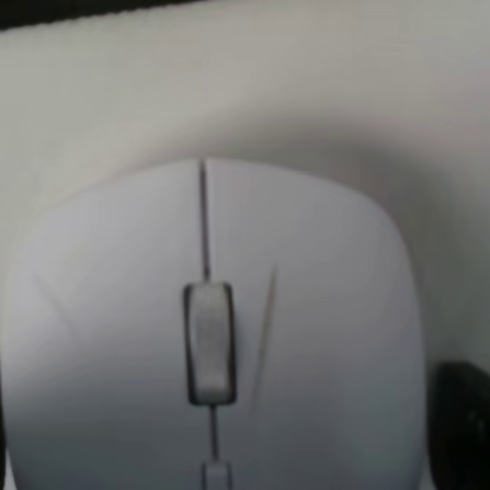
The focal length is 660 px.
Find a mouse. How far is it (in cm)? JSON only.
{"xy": [213, 325], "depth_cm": 8.9}
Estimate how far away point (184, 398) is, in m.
0.09
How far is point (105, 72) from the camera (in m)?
0.10
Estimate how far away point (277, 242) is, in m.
0.09
